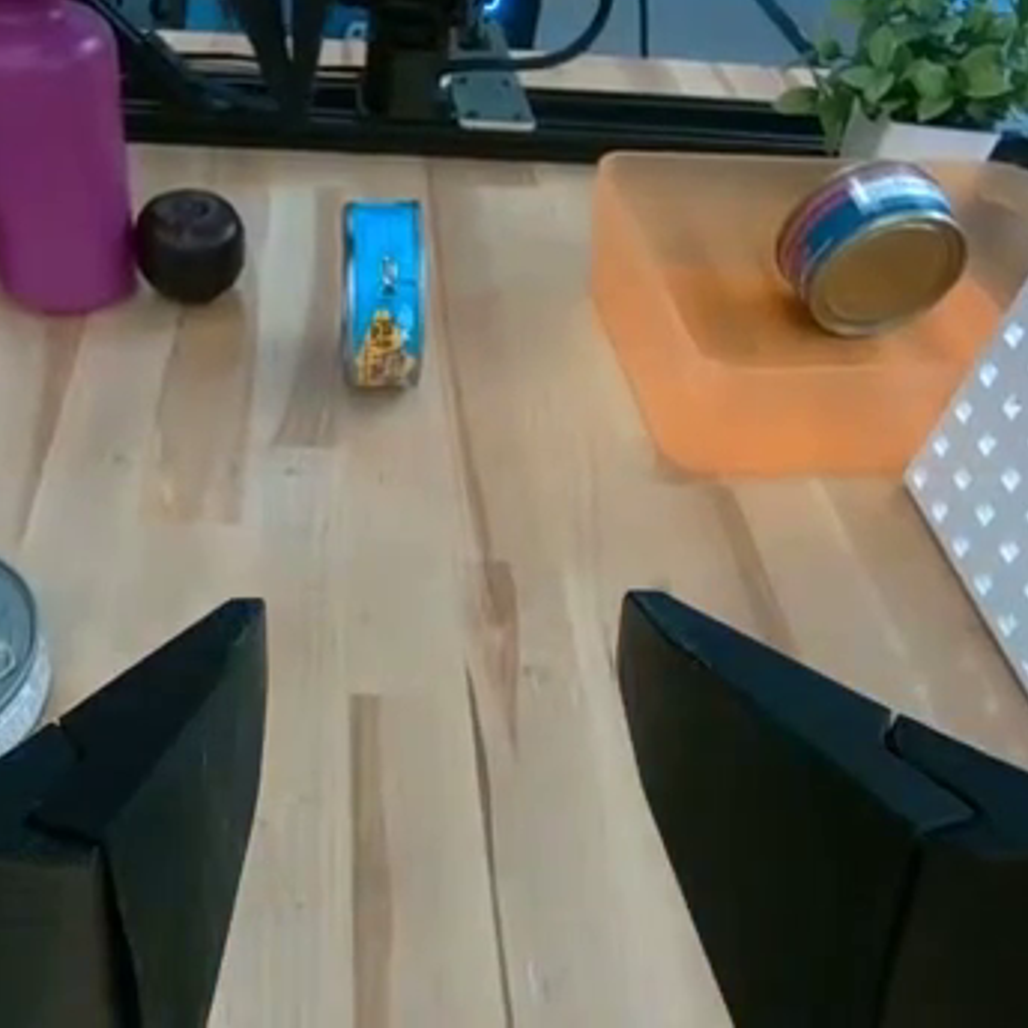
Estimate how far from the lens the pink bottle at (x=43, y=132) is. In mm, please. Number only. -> 428
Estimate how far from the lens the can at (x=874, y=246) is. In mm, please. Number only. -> 484
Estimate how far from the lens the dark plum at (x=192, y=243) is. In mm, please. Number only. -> 479
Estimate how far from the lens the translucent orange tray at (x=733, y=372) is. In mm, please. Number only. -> 395
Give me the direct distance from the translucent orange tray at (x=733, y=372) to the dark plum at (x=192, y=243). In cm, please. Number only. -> 26.0
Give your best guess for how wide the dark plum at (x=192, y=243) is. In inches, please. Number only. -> 2.2
